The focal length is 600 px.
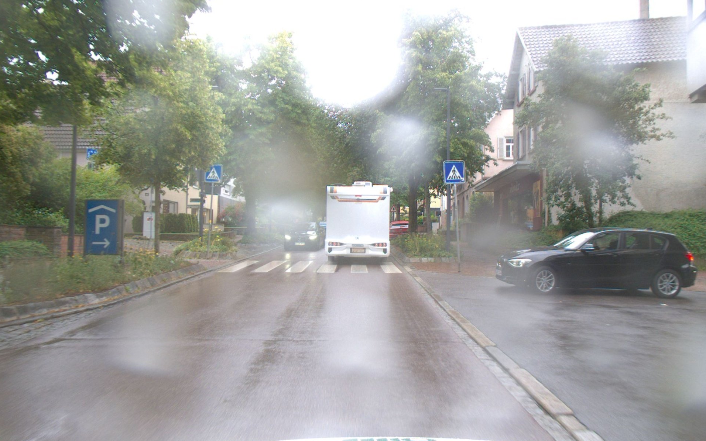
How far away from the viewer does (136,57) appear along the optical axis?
1090 cm

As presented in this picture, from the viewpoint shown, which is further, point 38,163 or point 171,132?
point 38,163

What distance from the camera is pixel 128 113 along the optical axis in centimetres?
1683

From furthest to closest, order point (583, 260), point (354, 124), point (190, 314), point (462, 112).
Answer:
point (354, 124), point (462, 112), point (583, 260), point (190, 314)

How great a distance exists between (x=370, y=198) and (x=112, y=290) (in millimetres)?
10431

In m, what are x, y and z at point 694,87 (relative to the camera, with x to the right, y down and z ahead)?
(9.65, -3.58, 16.74)

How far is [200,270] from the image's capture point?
1732 centimetres

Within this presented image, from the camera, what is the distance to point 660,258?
12821mm

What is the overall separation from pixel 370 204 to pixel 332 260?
7.40ft

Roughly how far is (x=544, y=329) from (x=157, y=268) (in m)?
9.64

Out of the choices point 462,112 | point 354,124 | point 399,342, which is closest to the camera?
point 399,342

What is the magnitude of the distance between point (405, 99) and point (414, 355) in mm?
20450

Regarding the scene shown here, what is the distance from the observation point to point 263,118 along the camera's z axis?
31909 millimetres

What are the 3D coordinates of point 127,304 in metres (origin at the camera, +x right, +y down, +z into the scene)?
(-4.12, 1.46, 10.95)

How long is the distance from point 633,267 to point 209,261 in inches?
562

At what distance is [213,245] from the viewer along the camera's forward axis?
930 inches

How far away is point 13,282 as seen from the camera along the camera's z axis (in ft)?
33.6

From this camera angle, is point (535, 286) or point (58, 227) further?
point (58, 227)

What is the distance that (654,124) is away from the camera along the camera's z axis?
2585 cm

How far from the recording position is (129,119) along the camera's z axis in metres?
14.9

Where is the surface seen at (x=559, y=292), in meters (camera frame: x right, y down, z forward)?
(4.48, 1.50, 12.90)

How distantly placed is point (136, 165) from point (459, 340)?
1366 centimetres
